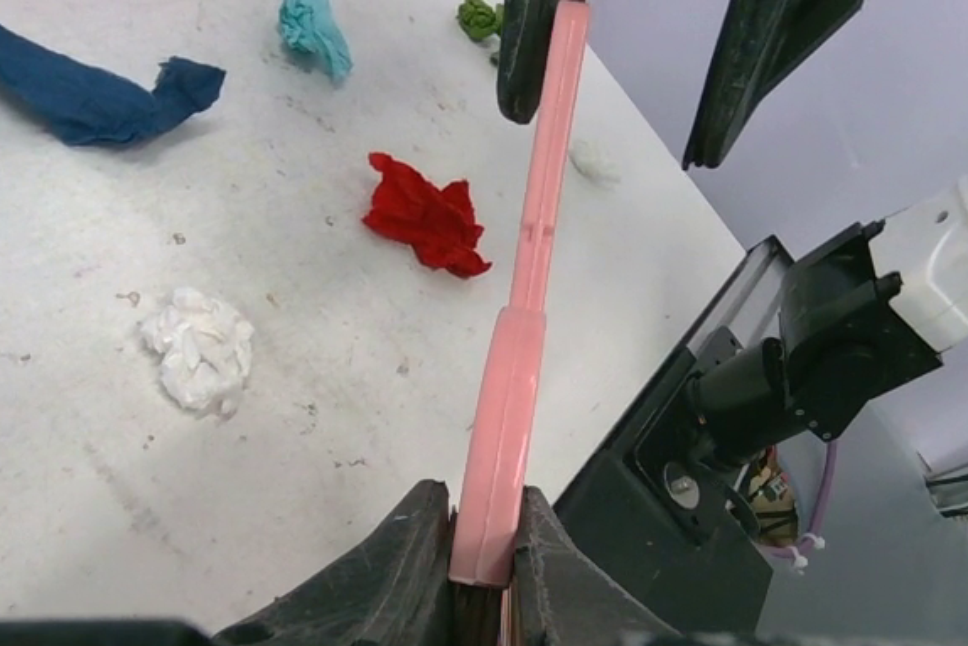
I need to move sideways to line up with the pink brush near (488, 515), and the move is 0.002 m to the right.
